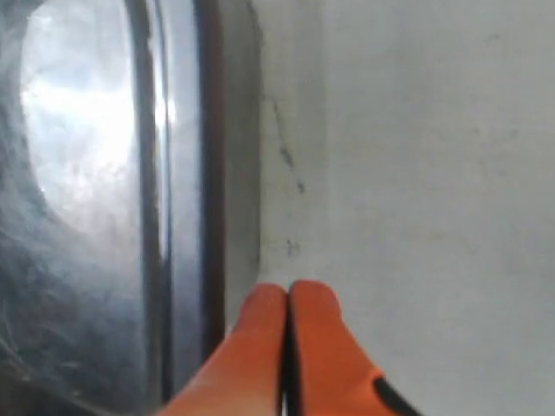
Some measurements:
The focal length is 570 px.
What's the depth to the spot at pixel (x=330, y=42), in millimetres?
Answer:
157 mm
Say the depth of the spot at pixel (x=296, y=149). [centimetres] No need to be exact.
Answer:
17 cm
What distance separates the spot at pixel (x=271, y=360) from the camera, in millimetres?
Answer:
87 mm
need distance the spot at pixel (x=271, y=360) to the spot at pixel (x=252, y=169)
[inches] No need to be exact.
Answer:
4 in
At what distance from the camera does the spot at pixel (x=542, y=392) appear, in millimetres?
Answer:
148 mm
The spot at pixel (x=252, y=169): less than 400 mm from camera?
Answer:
Yes
